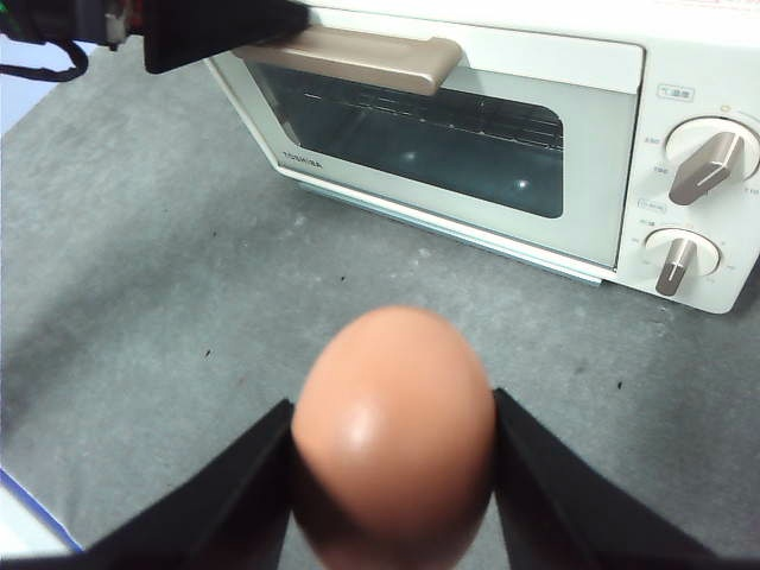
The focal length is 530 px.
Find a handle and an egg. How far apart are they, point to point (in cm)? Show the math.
Handle: pixel (356, 56), depth ≈ 26.6 cm
Egg: pixel (392, 432), depth ≈ 9.3 cm
Gap across the image ≈ 13.9 cm
Depth gap = 26.6 - 9.3 = 17.3 cm
Total distance = √(gap across the image² + depth gap²) = √(13.9² + 17.3²) = 22.2 cm
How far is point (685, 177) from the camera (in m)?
0.22
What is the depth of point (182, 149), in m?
0.58
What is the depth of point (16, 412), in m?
0.45
